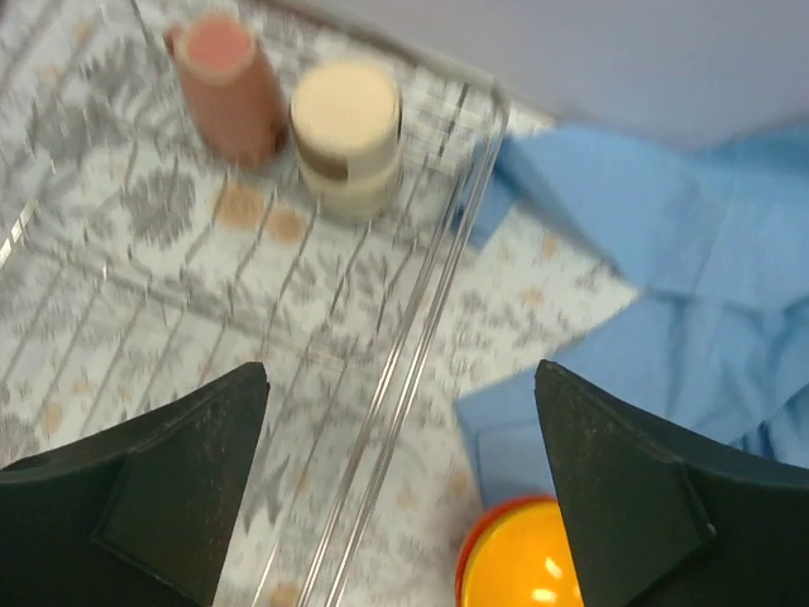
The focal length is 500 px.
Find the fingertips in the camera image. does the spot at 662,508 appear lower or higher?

lower

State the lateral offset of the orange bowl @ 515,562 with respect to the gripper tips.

7.6 centimetres to the right

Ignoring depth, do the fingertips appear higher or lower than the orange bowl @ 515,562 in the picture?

higher

